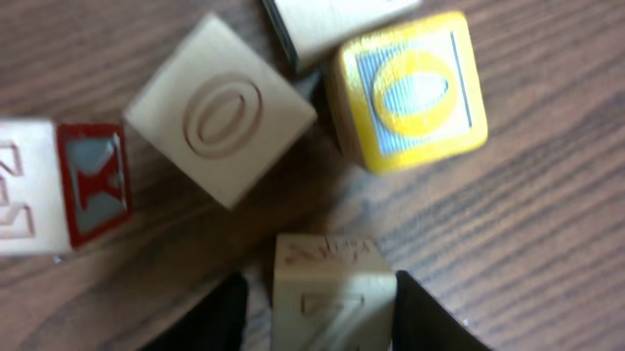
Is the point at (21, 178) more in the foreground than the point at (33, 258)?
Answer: Yes
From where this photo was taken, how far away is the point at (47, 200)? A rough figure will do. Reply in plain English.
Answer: 68 millimetres, roughly.
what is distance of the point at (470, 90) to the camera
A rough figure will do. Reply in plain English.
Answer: 70 millimetres from the camera.
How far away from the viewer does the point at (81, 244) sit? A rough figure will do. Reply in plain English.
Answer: Close to 74 millimetres.
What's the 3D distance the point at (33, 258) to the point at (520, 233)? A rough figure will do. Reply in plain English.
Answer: The distance is about 161 millimetres.
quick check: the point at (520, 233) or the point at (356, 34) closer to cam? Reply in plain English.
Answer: the point at (356, 34)
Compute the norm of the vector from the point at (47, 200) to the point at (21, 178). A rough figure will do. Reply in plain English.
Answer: It comes to 6 millimetres.
